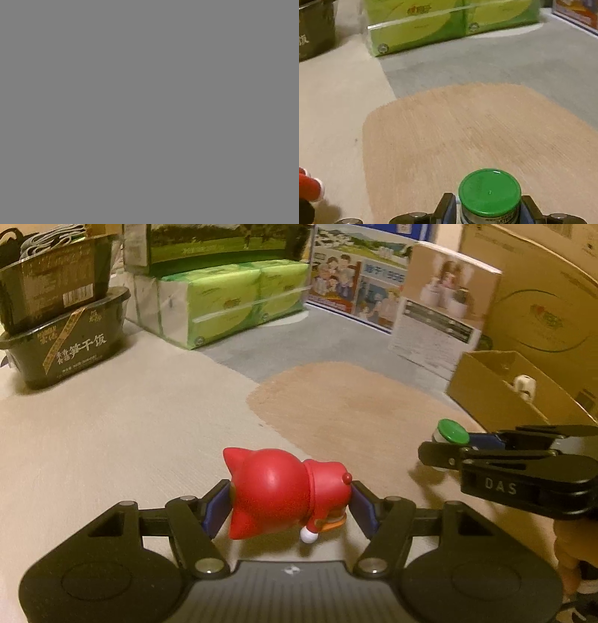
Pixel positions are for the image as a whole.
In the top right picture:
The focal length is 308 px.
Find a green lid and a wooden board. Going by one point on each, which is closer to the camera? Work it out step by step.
Green lid: at (490, 206), depth ≈ 12.2 cm
Wooden board: at (509, 127), depth ≈ 25.8 cm
Depths: 12.2 < 25.8
Closer: green lid
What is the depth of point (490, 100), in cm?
29.2
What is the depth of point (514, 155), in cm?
23.1
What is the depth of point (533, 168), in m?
0.220
